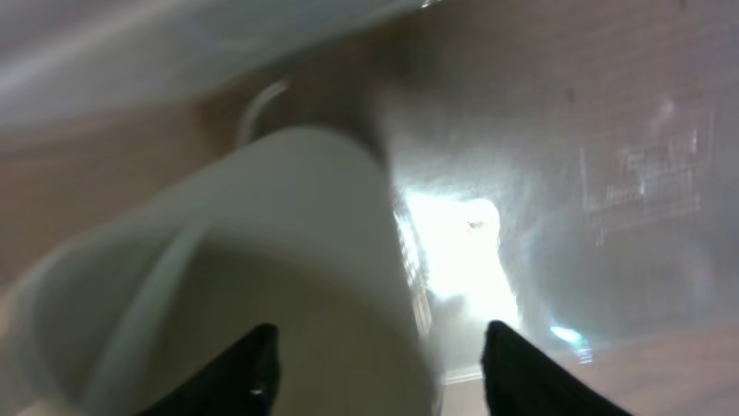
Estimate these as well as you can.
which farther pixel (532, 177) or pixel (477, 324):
Pixel (477, 324).
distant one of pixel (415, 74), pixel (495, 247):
Pixel (495, 247).
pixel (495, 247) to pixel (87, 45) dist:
17.2 cm.
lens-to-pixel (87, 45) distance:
13.2 cm.
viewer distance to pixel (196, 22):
12.6 cm.
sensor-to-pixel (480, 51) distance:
12.3 cm.
